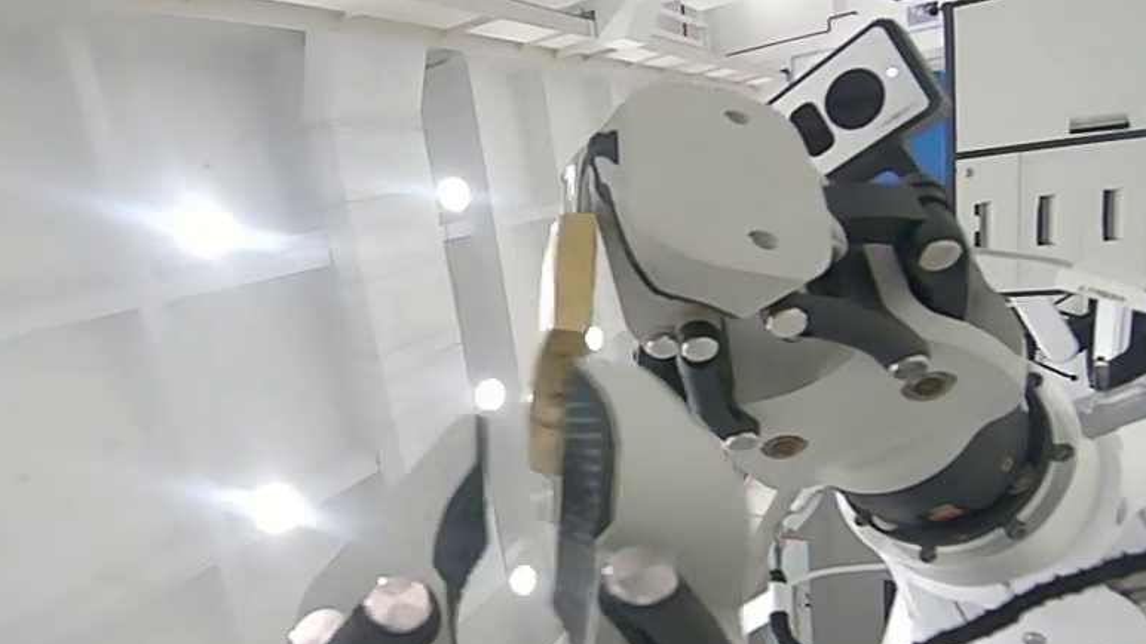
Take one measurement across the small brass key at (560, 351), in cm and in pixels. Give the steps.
Real size ≈ 5.5 cm
Opposite edges: (547, 477), (575, 212)
Apparent size = √((575 - 547)² + (477 - 212)²) = 266 px
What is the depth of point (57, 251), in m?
2.646
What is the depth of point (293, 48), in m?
3.482
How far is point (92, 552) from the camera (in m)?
2.779
